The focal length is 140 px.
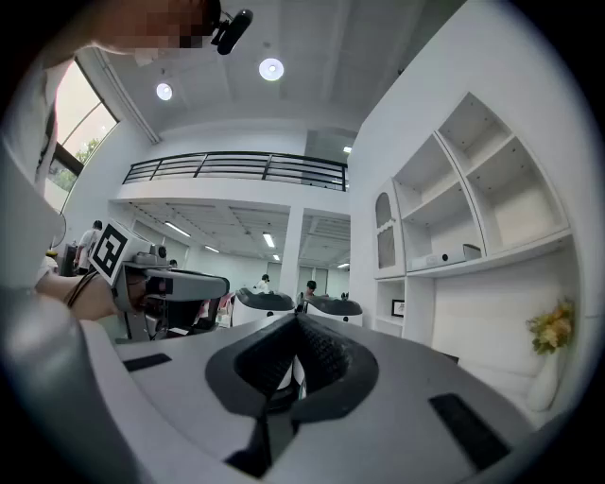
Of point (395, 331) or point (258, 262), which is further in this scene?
point (258, 262)

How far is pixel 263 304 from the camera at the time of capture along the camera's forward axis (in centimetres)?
104.0

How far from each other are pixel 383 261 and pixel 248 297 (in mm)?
1045

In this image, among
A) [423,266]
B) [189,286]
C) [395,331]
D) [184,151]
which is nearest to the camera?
[189,286]

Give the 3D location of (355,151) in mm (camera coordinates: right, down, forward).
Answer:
(966, -1607, 2179)

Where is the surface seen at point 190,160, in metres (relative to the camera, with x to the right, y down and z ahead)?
(-2.629, -1.962, 2.607)

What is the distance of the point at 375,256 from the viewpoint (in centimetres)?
93.2

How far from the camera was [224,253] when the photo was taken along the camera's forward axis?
515.4 cm

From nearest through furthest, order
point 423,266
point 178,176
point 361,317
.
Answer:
point 423,266 → point 361,317 → point 178,176

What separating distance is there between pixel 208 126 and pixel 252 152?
2.17 meters

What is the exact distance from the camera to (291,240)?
6.700ft

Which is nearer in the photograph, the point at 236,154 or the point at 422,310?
the point at 422,310

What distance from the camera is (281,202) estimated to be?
2197mm

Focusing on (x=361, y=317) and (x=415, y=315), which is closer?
(x=415, y=315)

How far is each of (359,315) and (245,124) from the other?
479.8cm

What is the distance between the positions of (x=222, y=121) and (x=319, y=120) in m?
2.67

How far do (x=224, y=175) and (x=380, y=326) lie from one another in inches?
131.44

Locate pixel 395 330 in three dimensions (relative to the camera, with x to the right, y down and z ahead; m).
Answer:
(0.628, 0.584, 0.759)

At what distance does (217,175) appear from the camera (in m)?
2.54

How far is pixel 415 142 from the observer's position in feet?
2.68

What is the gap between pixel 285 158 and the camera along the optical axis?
107.95 inches

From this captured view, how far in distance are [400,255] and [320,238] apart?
2868 mm

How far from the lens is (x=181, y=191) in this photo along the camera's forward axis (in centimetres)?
221.2
